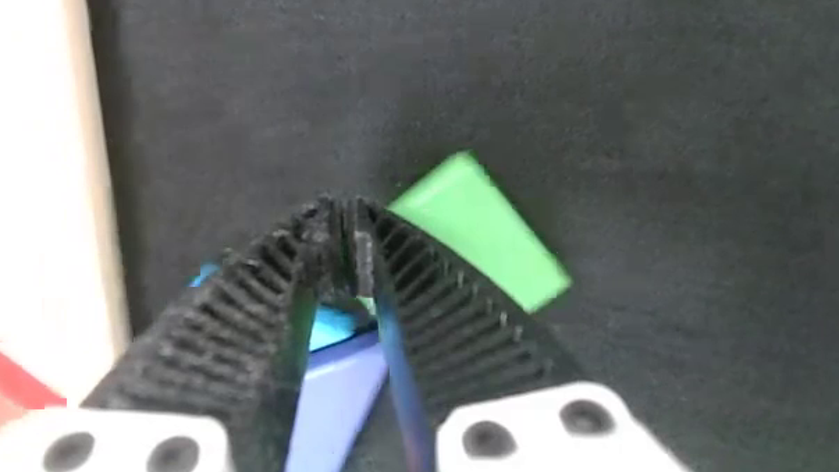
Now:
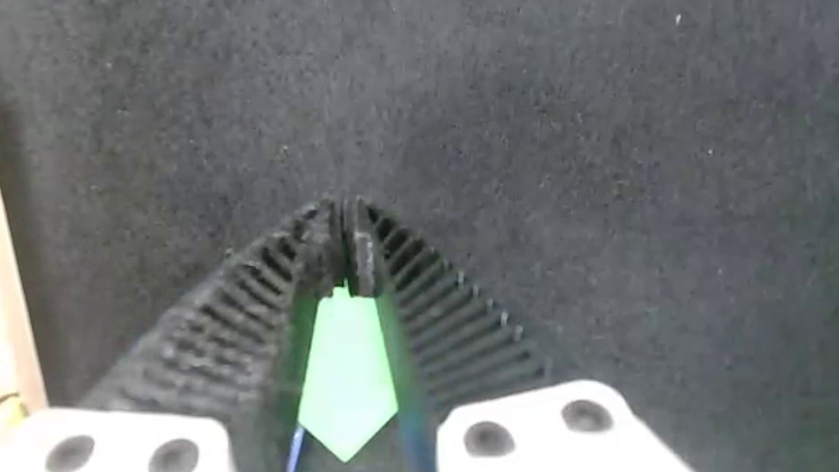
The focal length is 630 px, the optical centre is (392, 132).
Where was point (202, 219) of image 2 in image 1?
[321, 108]
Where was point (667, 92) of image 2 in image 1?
out of view
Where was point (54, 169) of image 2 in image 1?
[160, 31]
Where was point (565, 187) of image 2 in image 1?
[731, 119]
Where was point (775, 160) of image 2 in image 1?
out of view
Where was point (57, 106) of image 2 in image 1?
out of view
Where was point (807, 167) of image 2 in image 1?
out of view
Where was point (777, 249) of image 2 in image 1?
out of view
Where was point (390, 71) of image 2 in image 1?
out of view
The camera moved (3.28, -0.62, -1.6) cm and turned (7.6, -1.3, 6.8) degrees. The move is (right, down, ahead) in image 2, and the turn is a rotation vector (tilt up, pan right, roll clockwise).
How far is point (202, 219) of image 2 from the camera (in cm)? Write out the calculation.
In image 1: (321, 108)
Lens distortion: small
Corrected for the turn = (321, 108) rotated by (-7.6, 1.3, -6.8) degrees = (338, 199)
Shift in x = 338 - 202 = 136 px
Pixels from centre = 338 - 392 = -54 px
Depth = (focal length * move right - pixels from centre * move ahead) / shift = (630 * 3.28 - (-54) * (-1.6)) / 136 = (2066.4 - 86.4) / 136 = 1980 / 136 = 14.6 cm
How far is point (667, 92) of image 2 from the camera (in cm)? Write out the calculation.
In image 1: out of view, so can't triangulate
Depth by eye ~ 14.1 cm
